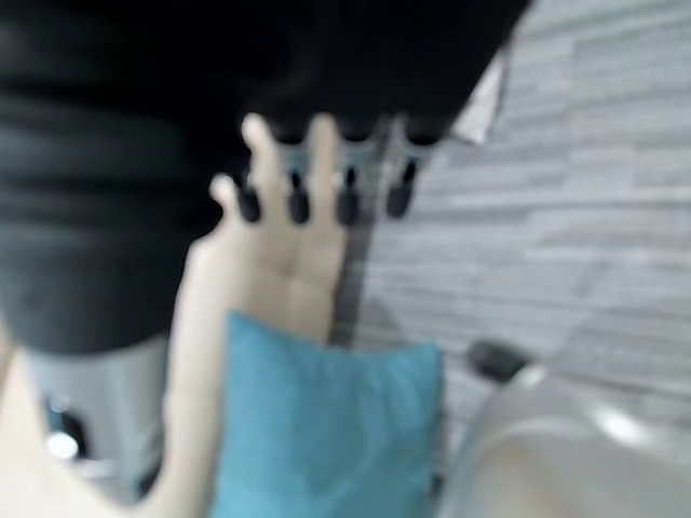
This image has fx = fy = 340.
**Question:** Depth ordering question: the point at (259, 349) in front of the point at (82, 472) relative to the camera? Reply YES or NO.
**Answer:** NO

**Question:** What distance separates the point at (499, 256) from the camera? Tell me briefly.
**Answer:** About 623 millimetres.

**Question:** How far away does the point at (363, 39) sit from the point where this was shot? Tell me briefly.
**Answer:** 64 millimetres.

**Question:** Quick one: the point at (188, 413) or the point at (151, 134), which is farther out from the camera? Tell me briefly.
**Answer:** The point at (188, 413), by depth.

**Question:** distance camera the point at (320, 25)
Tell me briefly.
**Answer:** Estimated at 60 millimetres.

